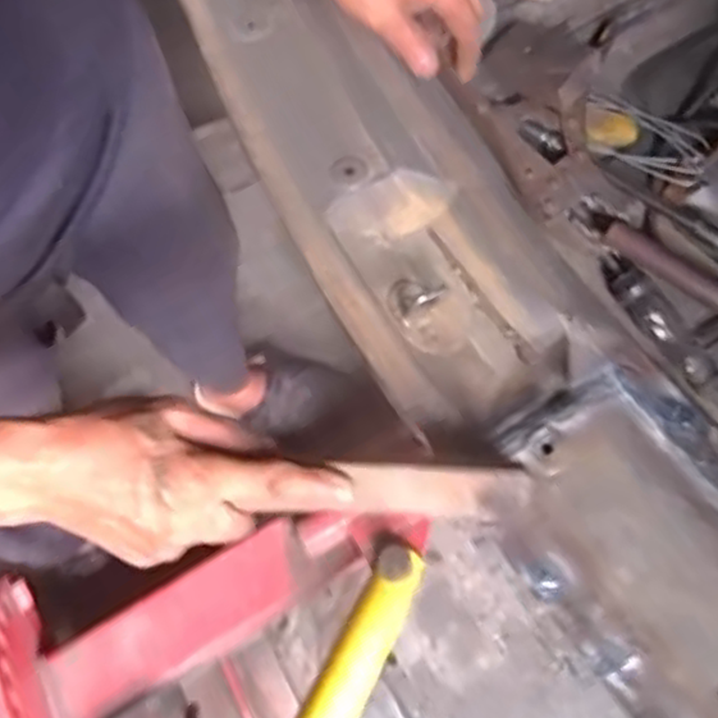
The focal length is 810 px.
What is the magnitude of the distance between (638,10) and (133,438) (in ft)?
1.81

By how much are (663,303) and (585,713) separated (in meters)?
0.79

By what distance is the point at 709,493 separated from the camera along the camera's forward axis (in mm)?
537

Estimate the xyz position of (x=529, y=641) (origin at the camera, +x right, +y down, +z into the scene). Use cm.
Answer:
(23.8, 38.2, 121.3)

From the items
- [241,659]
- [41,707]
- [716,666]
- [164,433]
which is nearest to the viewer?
[164,433]

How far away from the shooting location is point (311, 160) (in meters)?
0.62

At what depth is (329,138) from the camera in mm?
628

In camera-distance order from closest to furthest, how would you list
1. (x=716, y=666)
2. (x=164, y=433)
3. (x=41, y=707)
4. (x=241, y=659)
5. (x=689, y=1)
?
1. (x=164, y=433)
2. (x=716, y=666)
3. (x=689, y=1)
4. (x=41, y=707)
5. (x=241, y=659)

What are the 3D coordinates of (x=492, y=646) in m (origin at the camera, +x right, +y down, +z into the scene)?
(0.184, 0.386, 1.204)

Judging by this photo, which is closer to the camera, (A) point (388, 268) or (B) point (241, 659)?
(A) point (388, 268)

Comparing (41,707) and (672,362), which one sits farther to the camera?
(41,707)

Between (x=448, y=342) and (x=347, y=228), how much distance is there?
115 millimetres

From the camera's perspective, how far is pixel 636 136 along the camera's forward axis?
62.8 centimetres

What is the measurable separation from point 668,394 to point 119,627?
0.74 metres

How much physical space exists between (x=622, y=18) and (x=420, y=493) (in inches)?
18.05

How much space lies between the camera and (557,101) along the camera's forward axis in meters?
0.61

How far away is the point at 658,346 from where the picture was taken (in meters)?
0.58

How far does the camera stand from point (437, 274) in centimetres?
61.5

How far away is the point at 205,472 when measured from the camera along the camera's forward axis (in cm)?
45.3

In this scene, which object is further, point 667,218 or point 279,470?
point 667,218

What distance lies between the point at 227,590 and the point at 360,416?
331 millimetres

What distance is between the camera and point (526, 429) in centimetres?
55.6

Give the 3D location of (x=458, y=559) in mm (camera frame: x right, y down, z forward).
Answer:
(145, 280, 1241)
